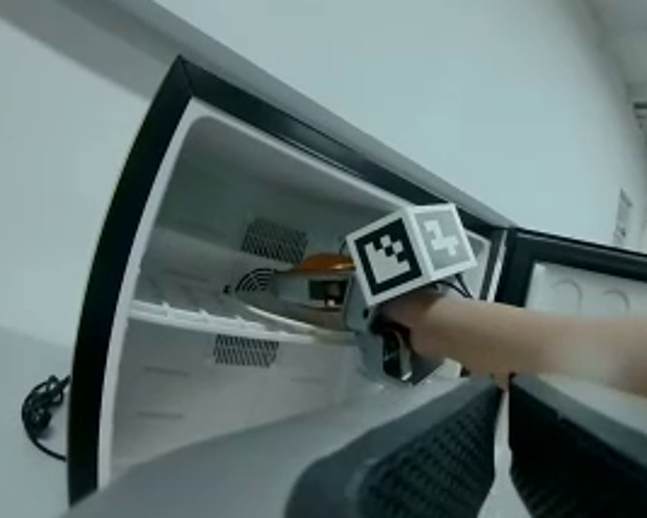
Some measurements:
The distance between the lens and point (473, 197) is 133.6 cm.
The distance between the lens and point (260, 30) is 88.7 cm.
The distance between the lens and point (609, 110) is 189.7 cm.
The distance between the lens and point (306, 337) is 39.5 cm.
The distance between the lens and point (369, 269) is 31.7 cm.
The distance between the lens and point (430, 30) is 109.2 cm.
